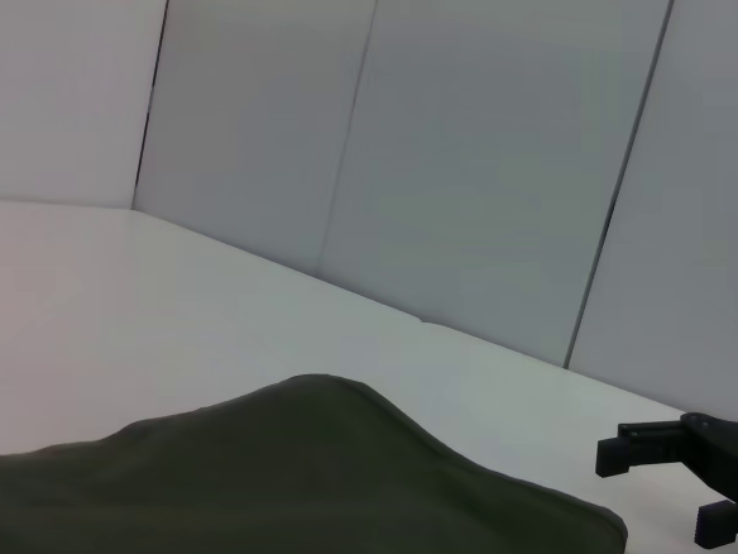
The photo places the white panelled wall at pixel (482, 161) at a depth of 92.4 centimetres.
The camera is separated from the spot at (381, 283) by 101.3 centimetres.
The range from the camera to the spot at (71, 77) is 110.4 centimetres.
